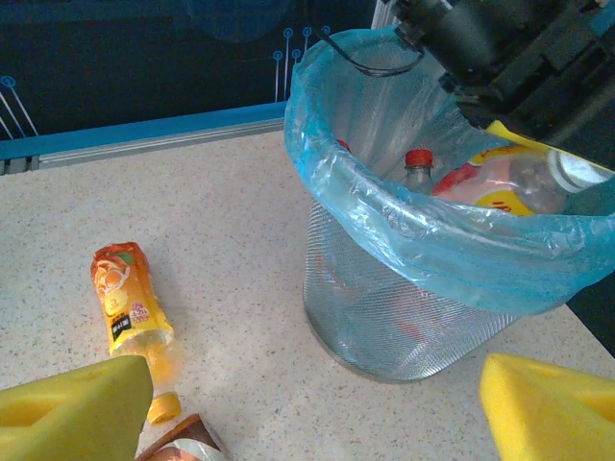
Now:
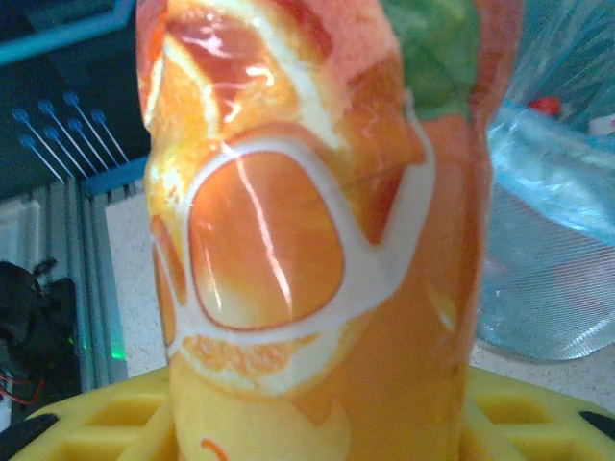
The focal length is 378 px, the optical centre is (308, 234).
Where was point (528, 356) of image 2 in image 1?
[375, 376]
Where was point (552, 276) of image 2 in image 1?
[380, 301]
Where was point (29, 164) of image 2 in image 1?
out of view
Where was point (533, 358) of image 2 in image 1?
[380, 378]
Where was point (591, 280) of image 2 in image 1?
[406, 308]
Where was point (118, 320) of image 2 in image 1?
out of view
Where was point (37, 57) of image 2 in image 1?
out of view
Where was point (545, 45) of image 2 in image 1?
[418, 105]
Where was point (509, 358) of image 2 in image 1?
[362, 377]
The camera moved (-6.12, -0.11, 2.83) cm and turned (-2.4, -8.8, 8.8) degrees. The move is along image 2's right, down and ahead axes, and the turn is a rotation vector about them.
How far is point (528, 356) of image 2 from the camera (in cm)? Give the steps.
Match in image 1: (375, 376)
Lens distortion: small
Corrected for the turn = (375, 376) rotated by (2.4, 8.8, -8.8) degrees = (456, 347)
Disparity in x = 456 − 528 = -72 px
Pixels from centre = 456 − 308 = 148 px
Depth = (focal length × move right − pixels from centre × move ahead) / disparity = (378 × (-6.12) − 148 × 2.83) / (-72) = (-2313.36 − 418.84) / (-72) = -2732.2 / (-72) = 37.9 cm
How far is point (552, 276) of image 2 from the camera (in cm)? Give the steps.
Match in image 1: (380, 301)
Lens distortion: small
Corrected for the turn = (380, 301) rotated by (2.4, 8.8, -8.8) degrees = (450, 271)
Disparity in x = 450 − 552 = -102 px
Pixels from centre = 450 − 308 = 142 px
Depth = (focal length × move right − pixels from centre × move ahead) / disparity = (378 × (-6.12) − 142 × 2.83) / (-102) = (-2313.36 − 401.86) / (-102) = -2715.22 / (-102) = 26.6 cm
